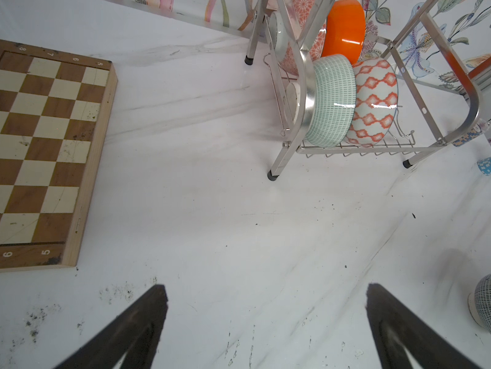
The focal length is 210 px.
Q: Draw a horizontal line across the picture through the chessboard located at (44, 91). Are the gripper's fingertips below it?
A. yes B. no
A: A. yes
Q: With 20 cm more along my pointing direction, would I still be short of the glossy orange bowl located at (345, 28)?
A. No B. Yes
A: B. Yes
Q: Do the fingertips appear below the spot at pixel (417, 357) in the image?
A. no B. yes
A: A. no
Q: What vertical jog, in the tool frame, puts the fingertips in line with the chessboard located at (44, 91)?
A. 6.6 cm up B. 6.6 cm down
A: A. 6.6 cm up
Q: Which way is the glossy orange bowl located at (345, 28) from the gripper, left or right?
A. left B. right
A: B. right
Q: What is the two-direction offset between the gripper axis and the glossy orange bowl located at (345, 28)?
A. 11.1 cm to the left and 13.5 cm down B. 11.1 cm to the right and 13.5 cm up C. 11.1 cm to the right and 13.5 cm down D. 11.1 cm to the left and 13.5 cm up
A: B. 11.1 cm to the right and 13.5 cm up
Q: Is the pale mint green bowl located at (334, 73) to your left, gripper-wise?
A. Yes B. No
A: B. No
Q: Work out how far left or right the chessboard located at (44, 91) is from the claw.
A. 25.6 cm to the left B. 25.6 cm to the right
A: A. 25.6 cm to the left
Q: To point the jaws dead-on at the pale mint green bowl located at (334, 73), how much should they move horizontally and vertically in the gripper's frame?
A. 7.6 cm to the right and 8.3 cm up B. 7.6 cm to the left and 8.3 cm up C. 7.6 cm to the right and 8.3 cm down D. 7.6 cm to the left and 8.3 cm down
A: A. 7.6 cm to the right and 8.3 cm up
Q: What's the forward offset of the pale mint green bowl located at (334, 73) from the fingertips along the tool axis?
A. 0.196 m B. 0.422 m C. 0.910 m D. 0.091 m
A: A. 0.196 m
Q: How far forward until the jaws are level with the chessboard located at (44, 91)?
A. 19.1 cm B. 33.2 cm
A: A. 19.1 cm
